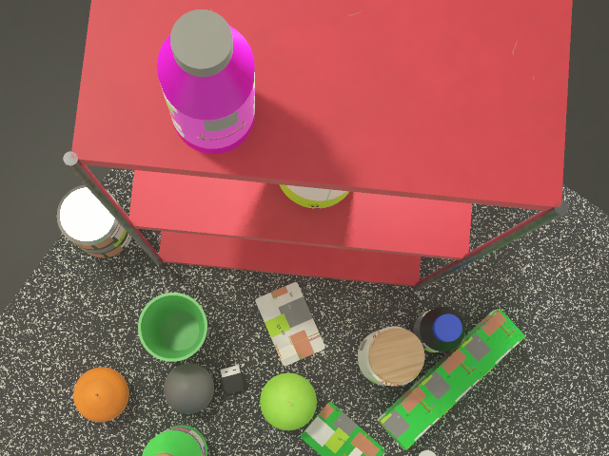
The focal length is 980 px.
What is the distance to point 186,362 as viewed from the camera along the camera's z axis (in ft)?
3.754

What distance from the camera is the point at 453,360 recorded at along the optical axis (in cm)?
112.2

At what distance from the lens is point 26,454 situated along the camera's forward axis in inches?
44.11

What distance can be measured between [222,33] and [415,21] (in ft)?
0.628

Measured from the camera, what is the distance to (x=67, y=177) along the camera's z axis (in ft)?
6.630

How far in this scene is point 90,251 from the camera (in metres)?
1.090

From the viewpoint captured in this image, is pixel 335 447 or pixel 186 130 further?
pixel 335 447

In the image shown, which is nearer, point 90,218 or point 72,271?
point 90,218

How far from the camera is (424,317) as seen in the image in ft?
3.591

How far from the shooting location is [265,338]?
3.782 feet

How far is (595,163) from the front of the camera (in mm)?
2079

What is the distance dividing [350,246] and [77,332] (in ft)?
1.364

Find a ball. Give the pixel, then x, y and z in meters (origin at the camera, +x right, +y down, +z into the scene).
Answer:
[188, 389], at (-0.127, 0.178, 1.084)

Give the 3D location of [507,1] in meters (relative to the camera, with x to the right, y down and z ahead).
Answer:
(0.131, -0.146, 0.633)

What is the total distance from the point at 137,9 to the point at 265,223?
30.1cm

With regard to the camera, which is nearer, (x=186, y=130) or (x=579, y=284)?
(x=186, y=130)

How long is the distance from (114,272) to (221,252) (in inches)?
5.04

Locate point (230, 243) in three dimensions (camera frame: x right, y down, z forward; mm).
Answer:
(-86, 18, 1151)

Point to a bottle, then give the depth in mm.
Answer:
(208,82), 493 mm
